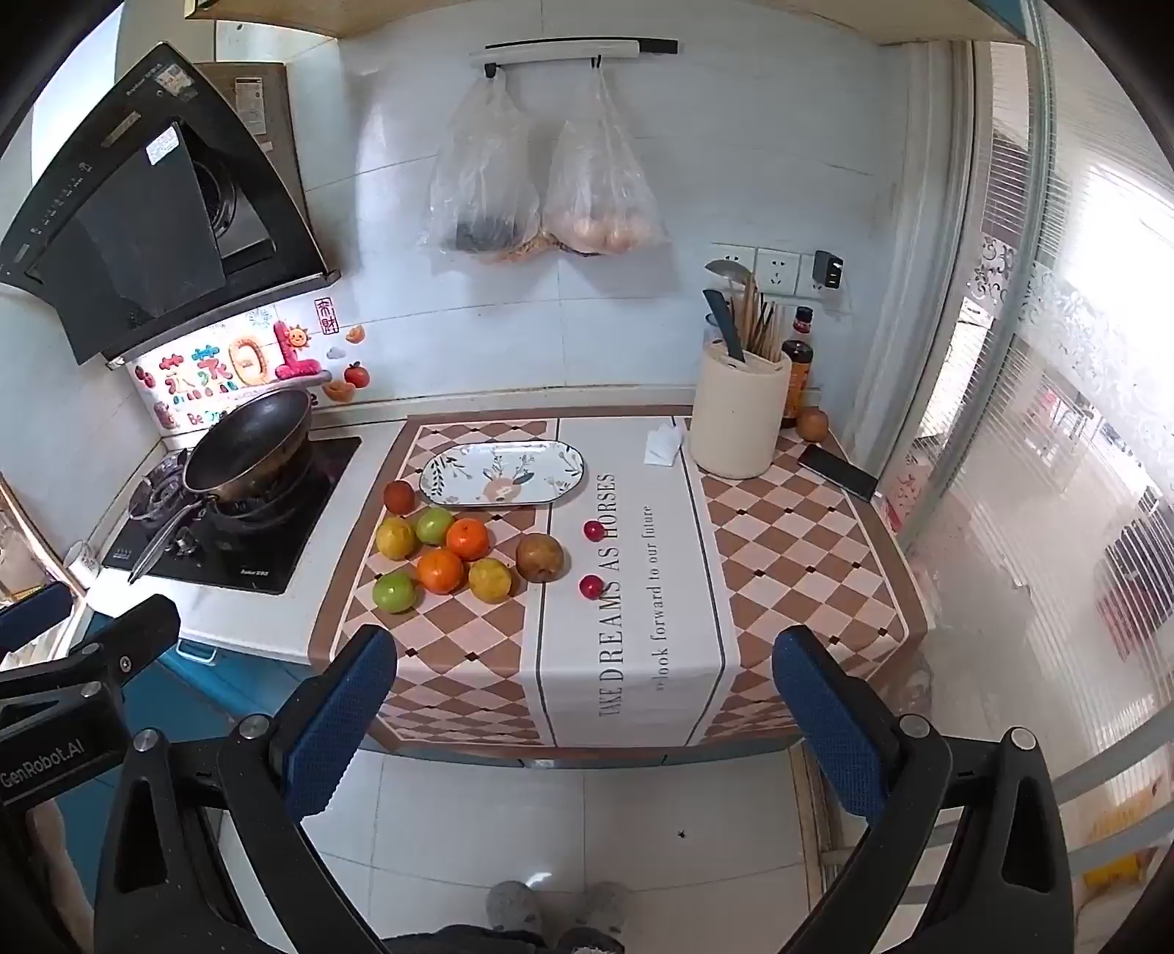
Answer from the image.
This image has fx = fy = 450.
Prompt: Along the camera axes (x right, y up, z backward), how far is the wok from the camera in each direction? Give signed values in m.
Response: (-0.709, 0.105, -0.756)

